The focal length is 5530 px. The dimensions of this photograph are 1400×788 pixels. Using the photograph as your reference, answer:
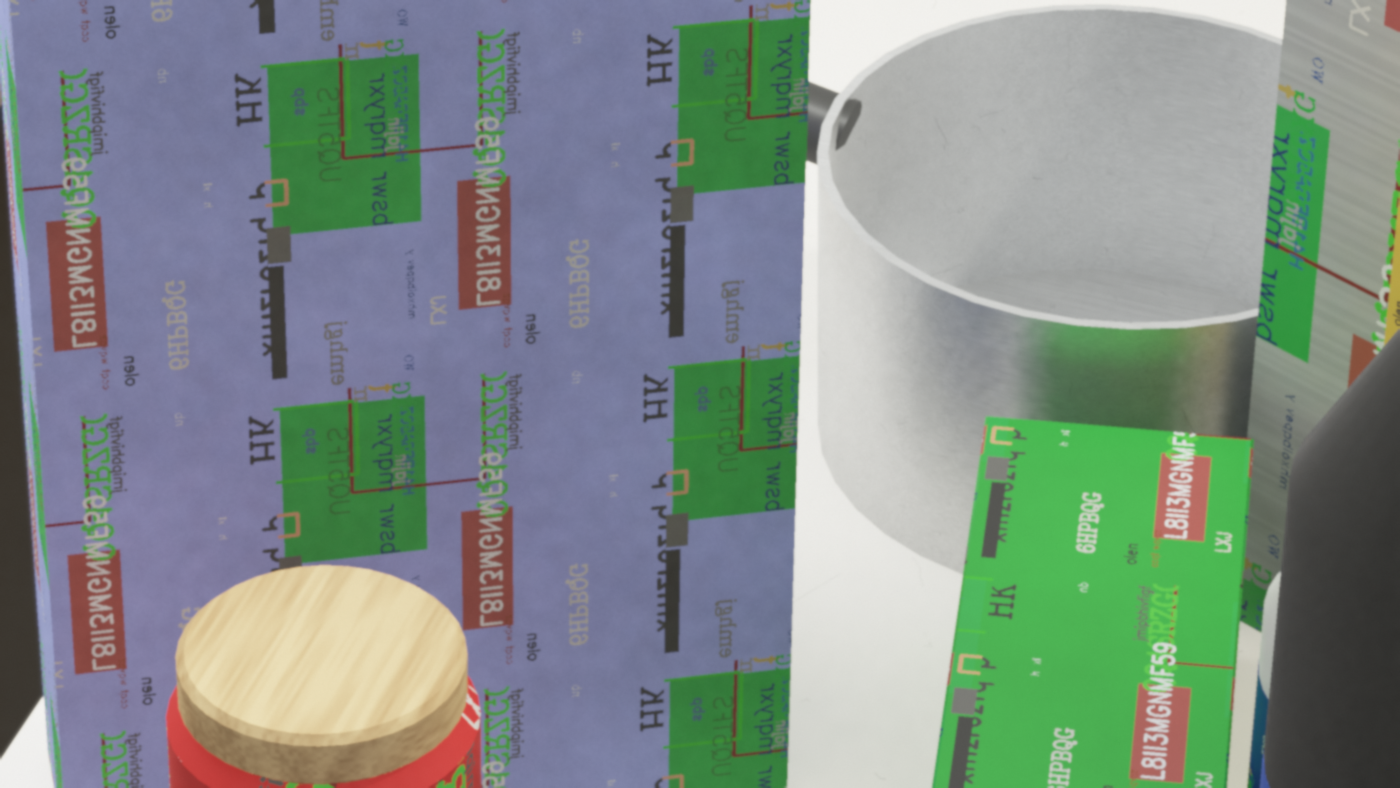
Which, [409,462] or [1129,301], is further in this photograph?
[1129,301]

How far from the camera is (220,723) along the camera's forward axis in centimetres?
127.8

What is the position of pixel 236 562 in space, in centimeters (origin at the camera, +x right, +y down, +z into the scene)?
(-11.8, 4.3, 140.5)

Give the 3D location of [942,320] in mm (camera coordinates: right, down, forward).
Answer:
(67, -20, 1519)

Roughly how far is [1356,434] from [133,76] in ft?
1.037

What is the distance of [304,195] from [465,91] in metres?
0.047

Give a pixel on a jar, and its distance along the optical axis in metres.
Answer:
(323, 687), 1.286 metres

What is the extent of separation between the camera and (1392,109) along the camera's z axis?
55.99 inches

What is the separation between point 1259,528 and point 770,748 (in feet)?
0.510

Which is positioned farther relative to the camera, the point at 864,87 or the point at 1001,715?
the point at 864,87

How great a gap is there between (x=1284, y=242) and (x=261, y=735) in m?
0.345

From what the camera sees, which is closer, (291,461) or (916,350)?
(291,461)

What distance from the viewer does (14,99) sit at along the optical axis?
4.334ft

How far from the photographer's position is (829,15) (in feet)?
5.946

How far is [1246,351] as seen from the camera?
4.957 feet

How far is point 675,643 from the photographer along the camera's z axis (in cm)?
144.9

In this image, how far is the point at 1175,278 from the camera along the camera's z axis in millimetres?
1681

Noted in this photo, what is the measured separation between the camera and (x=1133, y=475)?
1.477 m
